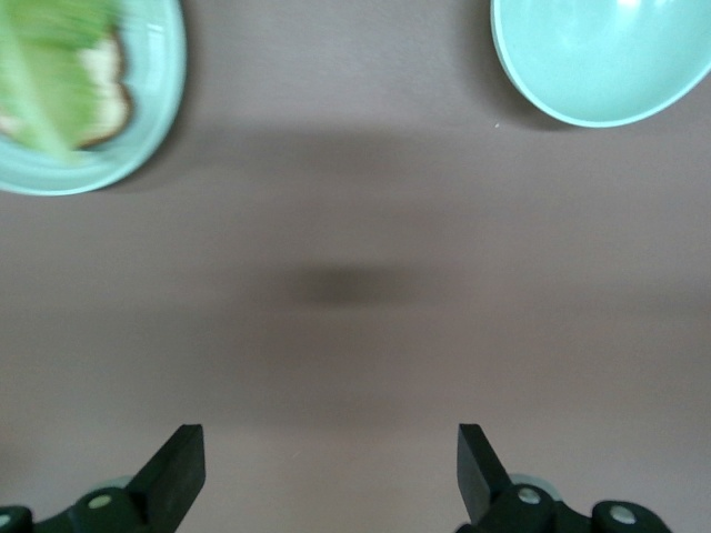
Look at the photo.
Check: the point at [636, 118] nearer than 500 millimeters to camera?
yes

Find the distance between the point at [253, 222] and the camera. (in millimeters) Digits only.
318

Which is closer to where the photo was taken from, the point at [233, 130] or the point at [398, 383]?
point at [233, 130]

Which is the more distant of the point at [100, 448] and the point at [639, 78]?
point at [100, 448]

